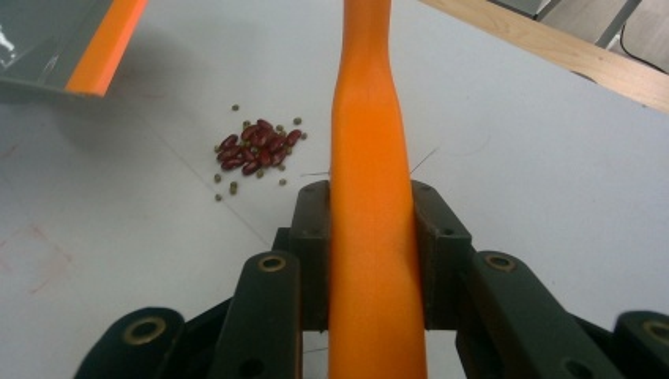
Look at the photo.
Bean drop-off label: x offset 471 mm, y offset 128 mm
closest to cam between the orange handle at pixel column 371, row 196 and the red beans at pixel column 257, row 147?
orange handle
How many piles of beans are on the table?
There is one pile of beans.
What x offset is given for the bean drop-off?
471 mm
Guess how far the surface at column 180, row 278 is from the lens. (Unit: meters)
0.192
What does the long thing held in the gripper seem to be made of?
Probably plastic
Estimate the distance between the camera and the surface at column 338, row 285. (Unit: meters)
0.081
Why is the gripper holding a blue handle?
The handle it's holding is orange, not blue.
